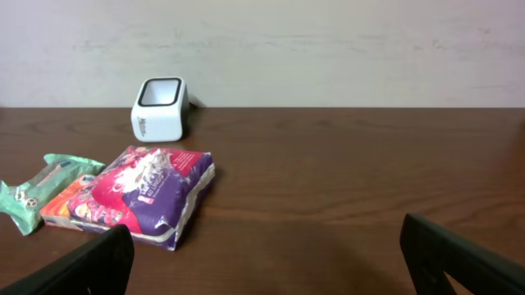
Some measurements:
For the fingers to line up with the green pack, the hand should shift two hundred seventy-eight millimetres left.
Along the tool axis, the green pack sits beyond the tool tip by one hundred eighty-four millimetres.
